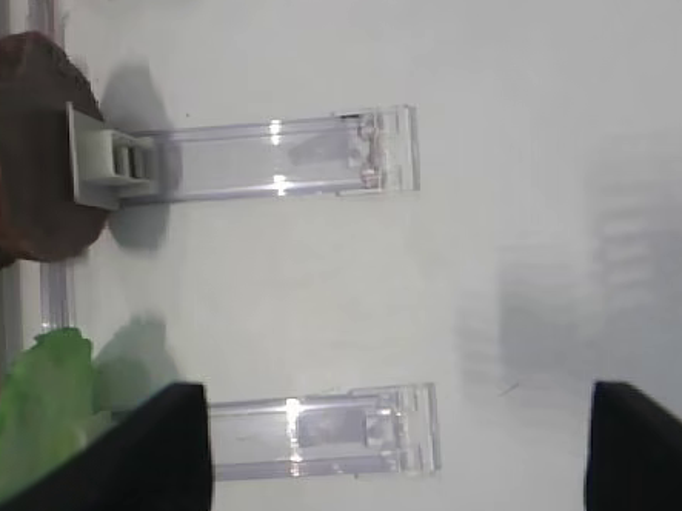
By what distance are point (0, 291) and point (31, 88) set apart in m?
0.115

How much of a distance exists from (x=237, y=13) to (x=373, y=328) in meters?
0.157

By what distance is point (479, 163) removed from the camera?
33.1 cm

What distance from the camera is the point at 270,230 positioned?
13.65 inches

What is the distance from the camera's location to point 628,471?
0.099 metres

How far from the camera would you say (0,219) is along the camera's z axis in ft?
0.908

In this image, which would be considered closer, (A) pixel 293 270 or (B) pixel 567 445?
(B) pixel 567 445

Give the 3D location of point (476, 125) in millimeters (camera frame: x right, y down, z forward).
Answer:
(60, -58, 332)

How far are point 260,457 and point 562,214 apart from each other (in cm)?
17.4

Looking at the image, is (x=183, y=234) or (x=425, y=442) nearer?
(x=425, y=442)

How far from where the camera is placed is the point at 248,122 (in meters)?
0.351

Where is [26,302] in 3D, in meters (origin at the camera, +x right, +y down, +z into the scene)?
(-0.147, 0.022, 0.367)

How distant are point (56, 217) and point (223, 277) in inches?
3.01

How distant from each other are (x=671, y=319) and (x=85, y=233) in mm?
251

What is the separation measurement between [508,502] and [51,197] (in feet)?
0.744

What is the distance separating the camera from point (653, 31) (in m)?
0.319

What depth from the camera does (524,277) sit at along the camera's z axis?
32.5cm

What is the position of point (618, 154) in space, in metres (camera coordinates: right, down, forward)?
(0.120, -0.044, 0.320)

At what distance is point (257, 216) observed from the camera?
13.70 inches

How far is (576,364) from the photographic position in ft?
1.049
